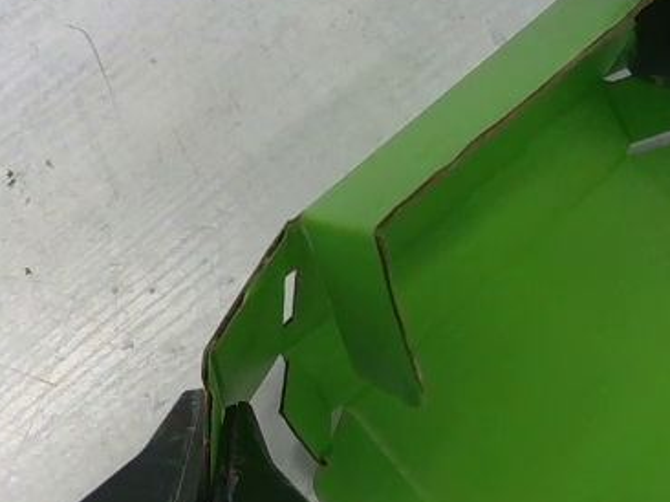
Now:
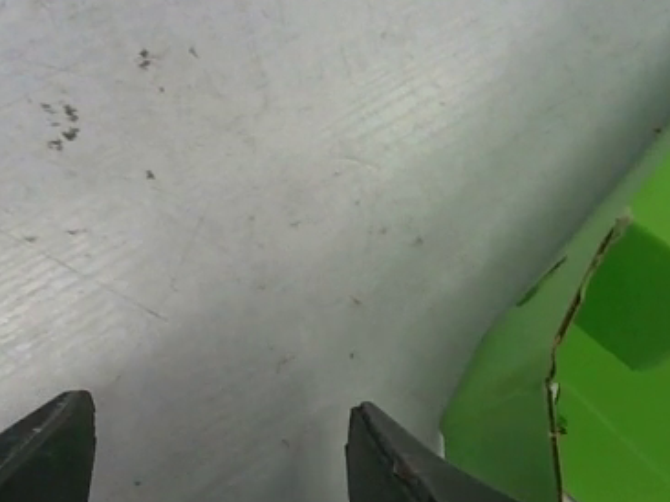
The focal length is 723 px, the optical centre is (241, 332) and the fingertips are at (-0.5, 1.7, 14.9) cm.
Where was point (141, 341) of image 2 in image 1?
[39, 405]
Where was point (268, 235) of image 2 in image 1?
[131, 302]
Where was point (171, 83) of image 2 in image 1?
[34, 193]
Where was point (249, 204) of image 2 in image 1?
[112, 279]
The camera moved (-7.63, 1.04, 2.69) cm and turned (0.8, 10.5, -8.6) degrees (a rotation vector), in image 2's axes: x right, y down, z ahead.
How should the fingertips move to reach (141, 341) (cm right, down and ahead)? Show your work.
In image 1: (39, 405)
Lens distortion: small
Without the rotation = (39, 405) rotated by (-0.8, -10.5, 8.6) degrees = (-124, 377)
Disparity in x = -124 - 141 = -265 px
Pixels from centre = -124 - 241 = -365 px
Depth = (focal length * move right - pixels from centre * move ahead) / disparity = (723 * (-7.63) - (-365) * 2.69) / (-265) = (-5516.49 - (-981.85)) / (-265) = -4534.64 / (-265) = 17.1 cm
Right of the camera = (x - centre x) * depth / focal length = (141 - 241) * 17.1 / 723 = -2.4 cm
Down from the camera = (y - centre y) * depth / focal length = (341 - 332) * 17.1 / 723 = 0.2 cm
From the fingertips = (right, down, depth) - fingertips = (-2.4, 0.2, 17.1) - (-0.5, 1.7, 14.9) = (-1.9, -1.5, 2.2) cm
Between the fingers? no
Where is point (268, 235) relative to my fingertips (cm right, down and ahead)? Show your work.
In image 1: (131, 302)
Lens distortion: small
Without the rotation = (131, 302) rotated by (-0.8, -10.5, 8.6) degrees = (-4, 284)
Disparity in x = -4 - 268 = -272 px
Pixels from centre = -4 - 241 = -245 px
Depth = (focal length * move right - pixels from centre * move ahead) / disparity = (723 * (-7.63) - (-245) * 2.69) / (-272) = (-5516.49 - (-659.05)) / (-272) = -4857.44 / (-272) = 17.9 cm
Right of the camera = (x - centre x) * depth / focal length = (268 - 241) * 17.9 / 723 = 0.7 cm
Down from the camera = (y - centre y) * depth / focal length = (235 - 332) * 17.9 / 723 = -2.4 cm
From the fingertips = (right, down, depth) - fingertips = (0.7, -2.4, 17.9) - (-0.5, 1.7, 14.9) = (1.2, -4.1, 3.0) cm
Between the fingers? no
